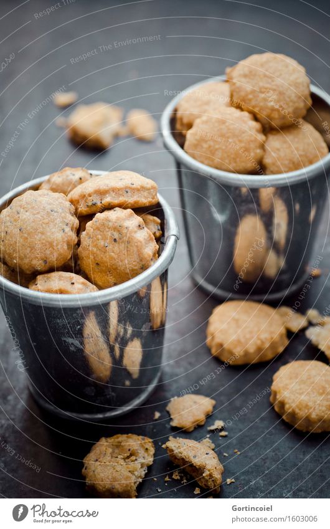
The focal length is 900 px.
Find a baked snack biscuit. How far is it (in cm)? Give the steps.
Position in the image: (114, 192)
Edge pixels: (68, 199), (157, 187)
Size in the image = √((157 - 68)² + (199 - 187)²) = 90 px
Physical size ≈ 4.1 cm
Distance = focal length · physical size / size in the image = 900 · 4.1 / 90 = 41.0 cm
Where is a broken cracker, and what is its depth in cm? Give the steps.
Position in the image: (196, 462)
Edge pixels: (169, 438), (221, 481)
Size in the image = √((221 - 169)² + (481 - 438)²) = 67 px
Physical size ≈ 3.2 cm
Distance = focal length · physical size / size in the image = 900 · 3.2 / 67 = 43.0 cm
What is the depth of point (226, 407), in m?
0.46
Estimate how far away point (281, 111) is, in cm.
46.8
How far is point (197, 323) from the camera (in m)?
0.50
